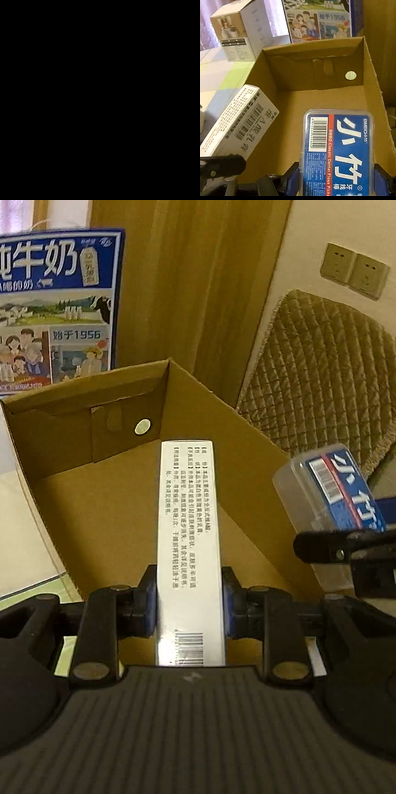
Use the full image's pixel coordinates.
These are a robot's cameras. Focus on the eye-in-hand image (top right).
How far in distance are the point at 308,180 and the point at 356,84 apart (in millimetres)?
359

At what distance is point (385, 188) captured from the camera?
0.291 feet

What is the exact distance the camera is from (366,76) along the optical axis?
0.375 meters

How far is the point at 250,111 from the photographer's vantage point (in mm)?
178

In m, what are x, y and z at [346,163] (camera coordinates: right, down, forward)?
(0.031, 0.042, 0.120)

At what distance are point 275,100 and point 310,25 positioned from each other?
26.2 centimetres

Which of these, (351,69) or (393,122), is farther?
(393,122)

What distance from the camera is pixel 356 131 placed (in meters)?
0.127

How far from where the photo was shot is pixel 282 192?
94 millimetres

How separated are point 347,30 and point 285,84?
0.228 meters

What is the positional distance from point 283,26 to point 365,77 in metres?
1.249

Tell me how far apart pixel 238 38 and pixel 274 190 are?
580 mm

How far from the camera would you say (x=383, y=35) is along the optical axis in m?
0.657

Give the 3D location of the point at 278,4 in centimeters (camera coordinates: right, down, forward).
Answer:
(-17.5, -73.5, 144.0)

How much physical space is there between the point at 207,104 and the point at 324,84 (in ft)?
1.115

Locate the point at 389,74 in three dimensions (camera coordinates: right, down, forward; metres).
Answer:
(0.383, -0.108, 0.777)

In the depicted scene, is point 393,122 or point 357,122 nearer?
point 357,122

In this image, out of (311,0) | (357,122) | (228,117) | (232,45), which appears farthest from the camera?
(232,45)

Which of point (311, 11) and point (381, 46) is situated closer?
point (311, 11)

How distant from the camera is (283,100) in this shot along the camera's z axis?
1.521 ft

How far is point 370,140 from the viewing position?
0.402 ft

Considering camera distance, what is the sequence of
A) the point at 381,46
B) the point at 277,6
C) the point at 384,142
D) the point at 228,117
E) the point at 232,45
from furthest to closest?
1. the point at 277,6
2. the point at 381,46
3. the point at 232,45
4. the point at 384,142
5. the point at 228,117

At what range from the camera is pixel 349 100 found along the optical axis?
0.424 meters
